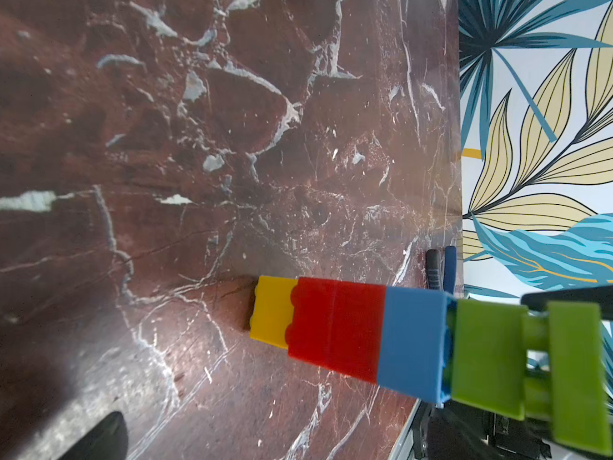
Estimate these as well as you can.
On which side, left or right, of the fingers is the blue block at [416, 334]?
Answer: Confirmed: right.
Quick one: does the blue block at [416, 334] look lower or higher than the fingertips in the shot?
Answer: In the shot, the blue block at [416, 334] appears higher than the fingertips.
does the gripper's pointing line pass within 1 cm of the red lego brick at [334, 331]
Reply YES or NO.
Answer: NO
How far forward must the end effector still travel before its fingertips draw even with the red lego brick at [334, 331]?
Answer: Looks like 30 mm.
